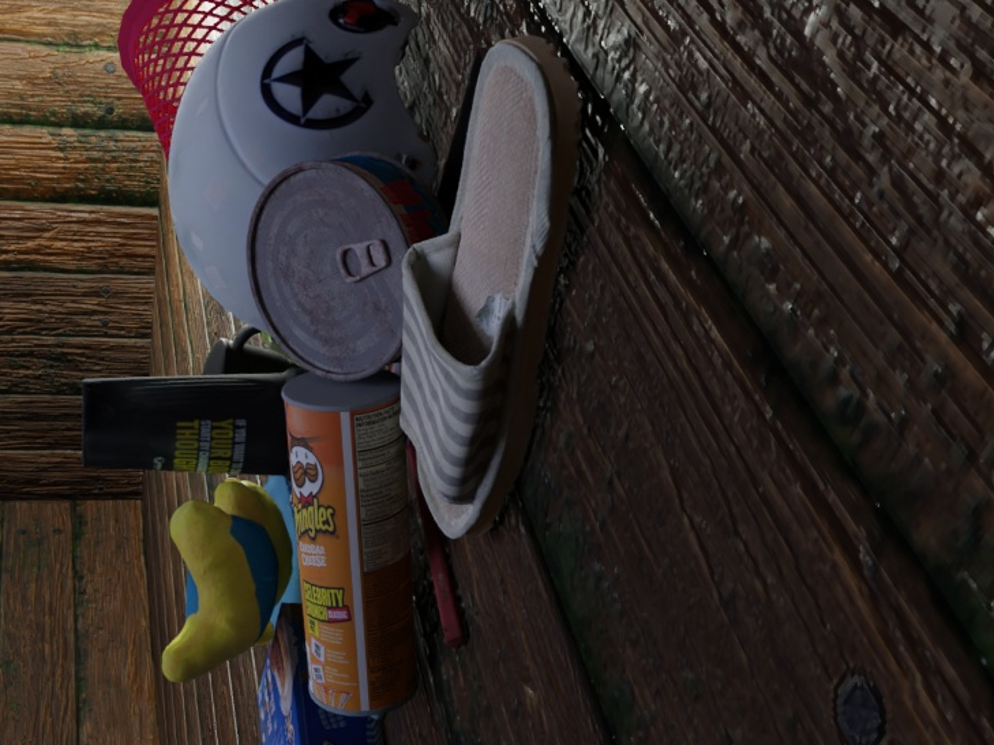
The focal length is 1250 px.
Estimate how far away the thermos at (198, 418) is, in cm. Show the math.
Edge pixels: (82, 419), (285, 424)
Real span parallel to the image plane: about 16.6 cm
Span in the image = sqrt((285 - 82)^2 + (424 - 419)^2) = 203 px
Distance from the camera = focal length * real span / span in the image = 1250 * 16.6 / 203 = 102.2 cm
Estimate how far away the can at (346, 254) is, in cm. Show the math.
Edge pixels: (348, 155), (348, 381)
Real span parallel to the image plane: about 13.6 cm
Span in the image = 381 - 155 = 226 px
Distance from the camera = focal length * real span / span in the image = 1250 * 13.6 / 226 = 75.2 cm
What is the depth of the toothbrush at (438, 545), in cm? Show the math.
Edge pixels: (414, 449), (456, 649)
Real span parallel to the image plane: about 13.1 cm
Span in the image = sqrt((456 - 414)^2 + (649 - 449)^2) = 204 px
Distance from the camera = focal length * real span / span in the image = 1250 * 13.1 / 204 = 80.3 cm
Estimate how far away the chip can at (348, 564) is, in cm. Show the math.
Edge pixels: (342, 380), (368, 713)
Real span parallel to the image plane: about 21.4 cm
Span in the image = sqrt((368 - 342)^2 + (713 - 380)^2) = 334 px
Distance from the camera = focal length * real span / span in the image = 1250 * 21.4 / 334 = 80.1 cm
